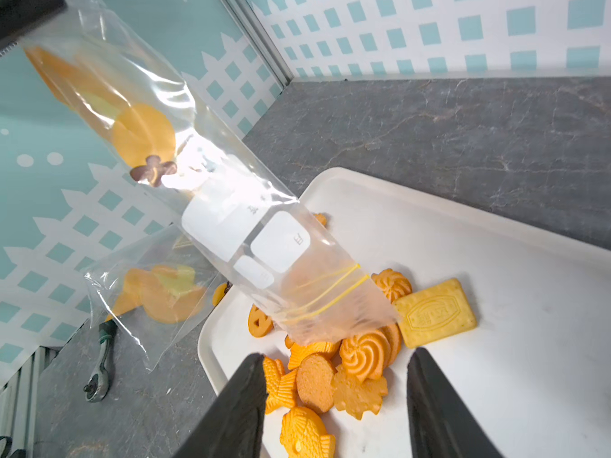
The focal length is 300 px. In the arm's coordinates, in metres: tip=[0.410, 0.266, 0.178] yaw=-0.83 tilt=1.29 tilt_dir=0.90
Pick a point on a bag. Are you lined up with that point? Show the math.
Bag: at (206, 205)
Going straight down, the gripper lands at: (453, 456)
Offset right in the image ~ -0.051 m
Offset up in the image ~ 0.067 m
Image right, in the arm's axes = (cos(yaw), sin(yaw)) = (cos(-0.83), sin(-0.83)) = (0.675, -0.738)
Image up, in the arm's axes = (-sin(yaw), cos(yaw)) = (0.738, 0.675)
Move = offset right * image right + offset up * image up = -0.051 * (0.675, -0.738) + 0.067 * (0.738, 0.675) = (0.015, 0.083) m
New position = tip + move = (0.410, 0.266) + (0.015, 0.083) = (0.425, 0.349) m
Distance to move = sqrt(0.015**2 + 0.083**2) = 0.084 m
Lined up (within 0.02 m)? 0.084 >= 0.02, so no
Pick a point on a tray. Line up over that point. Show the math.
Tray: at (562, 363)
Going straight down, the gripper lands at: (453, 456)
Offset right in the image ~ 0.081 m
Offset up in the image ~ 0.041 m
Image right, in the arm's axes = (cos(yaw), sin(yaw)) = (cos(-0.83), sin(-0.83)) = (0.675, -0.738)
Image up, in the arm's axes = (-sin(yaw), cos(yaw)) = (0.738, 0.675)
Move = offset right * image right + offset up * image up = 0.081 * (0.675, -0.738) + 0.041 * (0.738, 0.675) = (0.085, -0.032) m
New position = tip + move = (0.410, 0.266) + (0.085, -0.032) = (0.495, 0.234) m
Distance to move = sqrt(0.085**2 + (-0.032)**2) = 0.091 m
Already lined up (within 0.02 m)? 0.091 >= 0.02, so no
